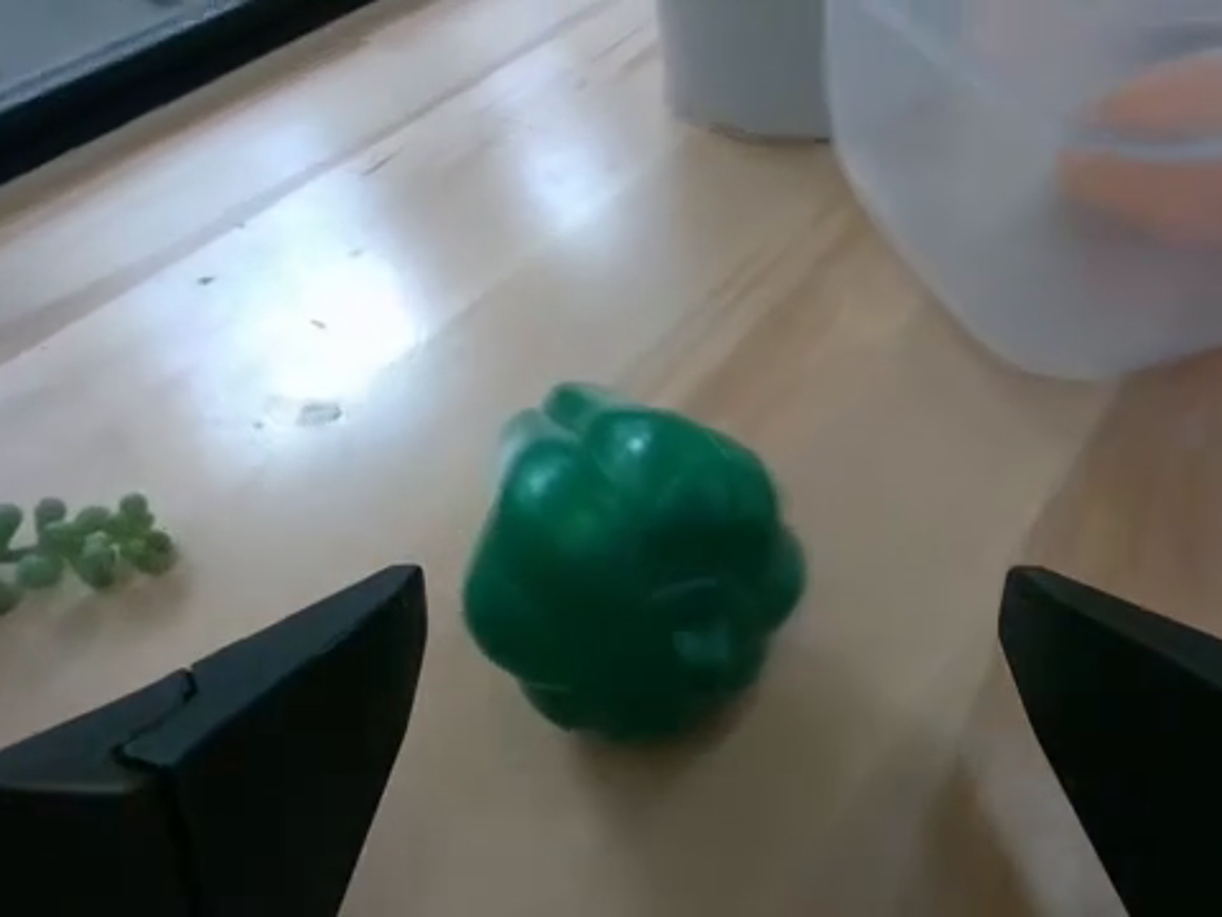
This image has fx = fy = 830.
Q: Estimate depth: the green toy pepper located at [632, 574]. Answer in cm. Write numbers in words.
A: Ten centimetres
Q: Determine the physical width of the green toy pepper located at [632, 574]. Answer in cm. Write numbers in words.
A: Four centimetres
